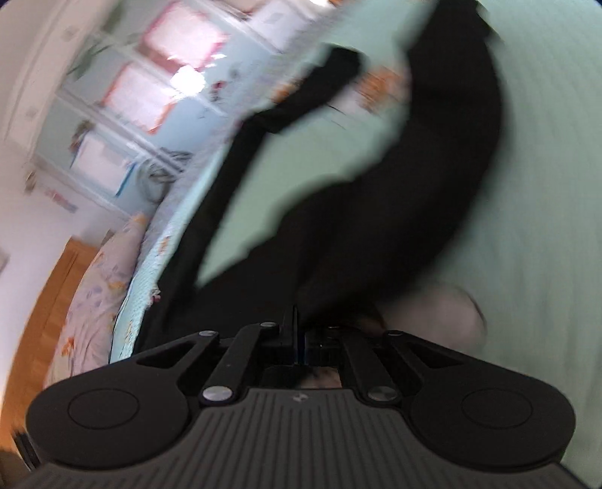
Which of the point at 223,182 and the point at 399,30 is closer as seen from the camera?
the point at 399,30

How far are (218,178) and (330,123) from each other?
239 millimetres

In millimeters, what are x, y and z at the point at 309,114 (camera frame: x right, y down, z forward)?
(11, -198, 394)

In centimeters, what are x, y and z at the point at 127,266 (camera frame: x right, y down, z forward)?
(-92.4, 11.6, 128.4)

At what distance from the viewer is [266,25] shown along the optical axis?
1.800 m

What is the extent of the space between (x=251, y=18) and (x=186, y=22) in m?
0.549

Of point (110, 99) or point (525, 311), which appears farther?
point (110, 99)

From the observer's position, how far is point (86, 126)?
1.862m

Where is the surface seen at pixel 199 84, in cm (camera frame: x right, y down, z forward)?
(-86.9, -136.1, 199.9)

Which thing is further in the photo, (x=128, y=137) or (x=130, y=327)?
(x=128, y=137)

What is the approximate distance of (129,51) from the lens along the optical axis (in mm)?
1619

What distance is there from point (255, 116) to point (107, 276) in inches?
47.25

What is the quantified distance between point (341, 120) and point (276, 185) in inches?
4.64

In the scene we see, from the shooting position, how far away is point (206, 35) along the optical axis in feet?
5.723

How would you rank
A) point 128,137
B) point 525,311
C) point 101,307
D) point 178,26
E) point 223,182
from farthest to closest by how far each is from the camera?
point 128,137 → point 178,26 → point 101,307 → point 223,182 → point 525,311

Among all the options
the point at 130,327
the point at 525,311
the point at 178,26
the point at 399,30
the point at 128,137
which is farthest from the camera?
the point at 128,137

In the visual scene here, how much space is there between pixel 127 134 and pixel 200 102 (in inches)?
29.59

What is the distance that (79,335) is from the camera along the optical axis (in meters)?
0.877

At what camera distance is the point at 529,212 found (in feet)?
0.366

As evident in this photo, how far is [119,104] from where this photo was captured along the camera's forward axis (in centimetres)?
187.8

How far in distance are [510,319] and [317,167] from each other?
0.813 ft

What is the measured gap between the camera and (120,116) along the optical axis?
1.946 metres

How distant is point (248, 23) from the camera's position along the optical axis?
1.760 metres
